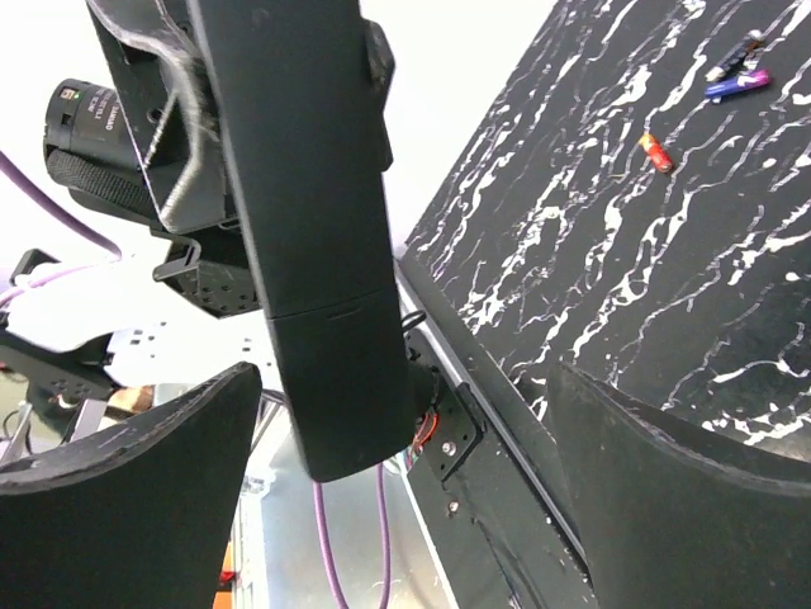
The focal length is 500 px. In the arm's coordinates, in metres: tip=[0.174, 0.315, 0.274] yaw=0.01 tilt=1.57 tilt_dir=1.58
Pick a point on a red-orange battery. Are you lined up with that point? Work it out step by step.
Red-orange battery: pixel (651, 146)
Where the gripper would land, going straight down: (404, 374)
Gap right in the picture ≈ 0.041 m
Gap up in the picture ≈ 0.295 m
Picture right, in the arm's axes = (cos(yaw), sin(yaw)) = (cos(0.01), sin(0.01)) = (1.000, 0.010)
Picture up, in the arm's axes = (-sin(yaw), cos(yaw)) = (-0.010, 1.000)
Move = gap right × picture right + gap up × picture up = 0.041 × (1.000, 0.010) + 0.295 × (-0.010, 1.000) = (0.038, 0.295) m
Goal = tip + move = (0.174, 0.315) + (0.038, 0.295) = (0.212, 0.610) m
Length of the move = √(0.038² + 0.295²) = 0.297 m
Lined up (within 0.02 m)? 0.297 ≥ 0.02, so no
